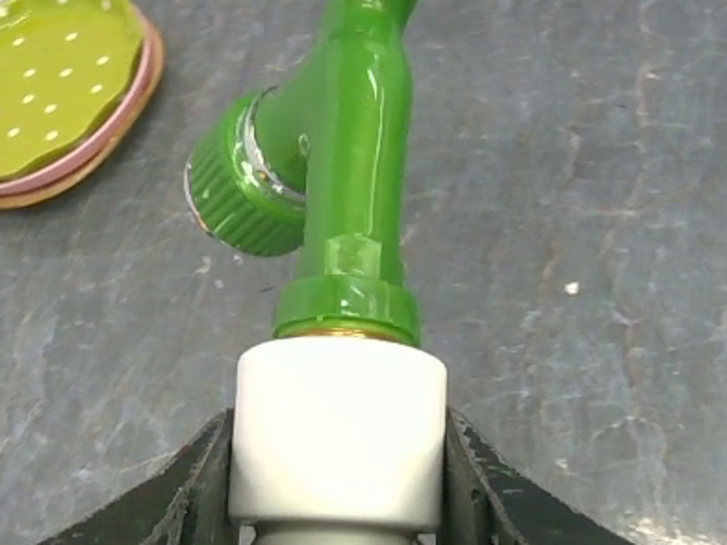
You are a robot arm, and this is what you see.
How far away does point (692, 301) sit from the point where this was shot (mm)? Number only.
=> 376
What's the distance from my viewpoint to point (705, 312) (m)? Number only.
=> 0.37
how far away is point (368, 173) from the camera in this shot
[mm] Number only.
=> 138
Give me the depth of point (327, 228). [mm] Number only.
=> 134
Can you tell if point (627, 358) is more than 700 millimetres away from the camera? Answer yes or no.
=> no
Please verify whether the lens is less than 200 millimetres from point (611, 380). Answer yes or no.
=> no
